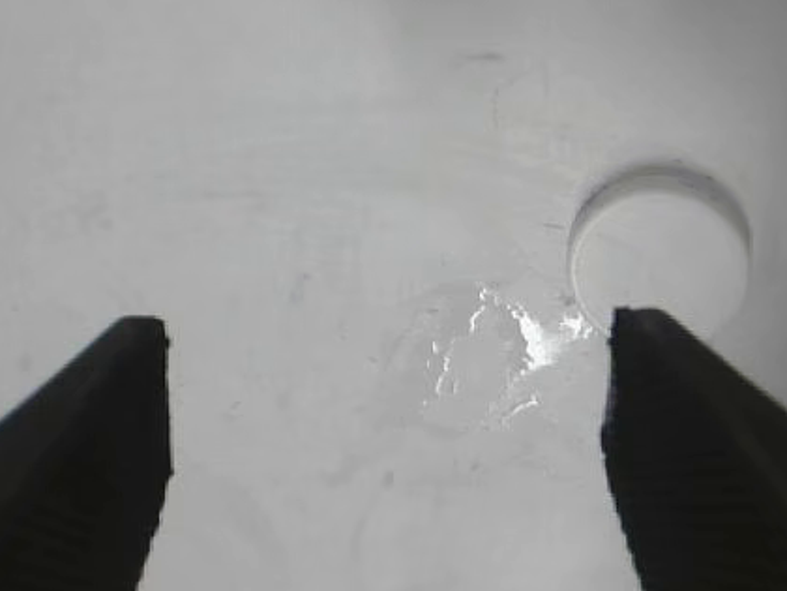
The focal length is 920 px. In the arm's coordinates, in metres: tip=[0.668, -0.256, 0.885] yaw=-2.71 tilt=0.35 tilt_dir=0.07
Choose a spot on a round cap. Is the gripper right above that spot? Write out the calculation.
Round cap: pixel (660, 242)
Spot straight below the gripper: (526, 166)
Error right in the picture ≈ 0.032 m
Error up in the picture ≈ -0.015 m
Picture right, in the arm's axes = (cos(yaw), sin(yaw)) = (cos(-2.71), sin(-2.71)) = (-0.908, -0.418)
Picture up, in the arm's axes = (-sin(yaw), cos(yaw)) = (0.418, -0.908)
Move = error right × picture right + error up × picture up = 0.032 × (-0.908, -0.418) + (-0.015) × (0.418, -0.908) = (-0.035, 0.000) m
New position = tip + move = (0.668, -0.256) + (-0.035, 0.000) = (0.633, -0.256) m
Length of the move = √((-0.035)² + 0.000²) = 0.035 m
Lined up (within 0.02 m)? 0.035 ≥ 0.02, so no
